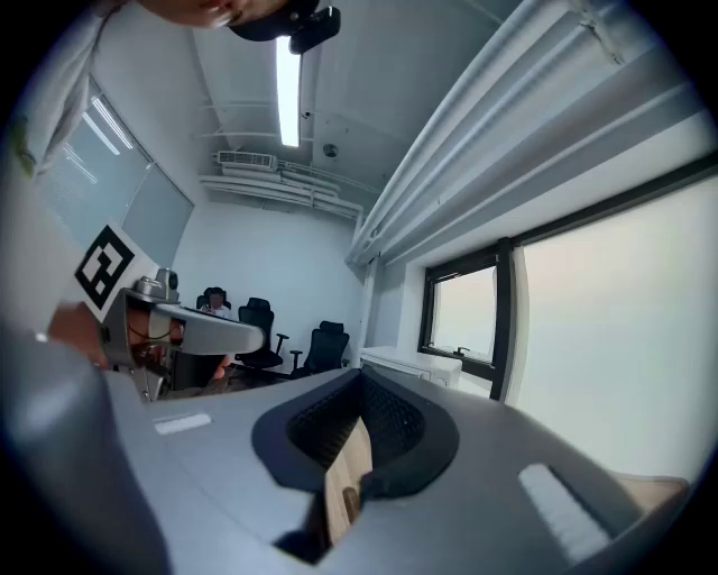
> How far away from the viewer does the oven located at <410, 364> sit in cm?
60
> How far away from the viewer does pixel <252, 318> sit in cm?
205
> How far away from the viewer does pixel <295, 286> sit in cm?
244
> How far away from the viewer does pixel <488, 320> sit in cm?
105
